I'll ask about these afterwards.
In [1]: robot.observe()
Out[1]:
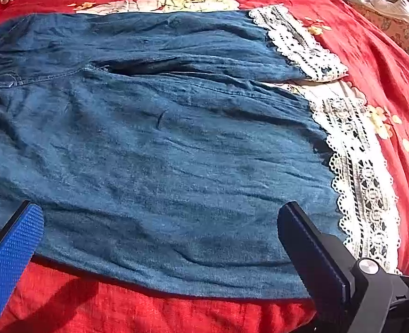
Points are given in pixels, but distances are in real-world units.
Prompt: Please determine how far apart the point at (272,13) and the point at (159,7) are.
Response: About 19 centimetres

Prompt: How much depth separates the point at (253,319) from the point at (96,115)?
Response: About 6 centimetres

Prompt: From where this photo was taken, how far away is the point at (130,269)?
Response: About 18 centimetres

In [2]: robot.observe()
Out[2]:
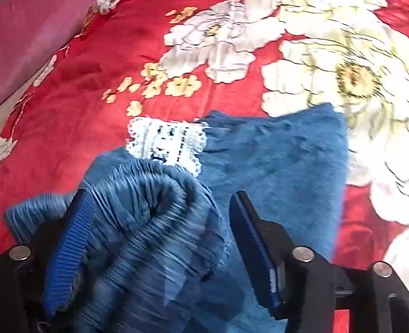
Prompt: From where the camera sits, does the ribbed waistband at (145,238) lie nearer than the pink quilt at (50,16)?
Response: Yes

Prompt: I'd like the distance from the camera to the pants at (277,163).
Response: About 18 centimetres

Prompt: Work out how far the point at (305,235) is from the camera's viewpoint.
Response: About 15 centimetres

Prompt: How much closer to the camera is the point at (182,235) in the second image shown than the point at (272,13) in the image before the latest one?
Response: 28 centimetres

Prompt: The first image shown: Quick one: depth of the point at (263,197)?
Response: About 21 centimetres

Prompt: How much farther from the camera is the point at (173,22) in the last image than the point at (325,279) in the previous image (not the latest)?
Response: 30 centimetres

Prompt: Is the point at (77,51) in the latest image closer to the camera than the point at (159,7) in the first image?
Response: No

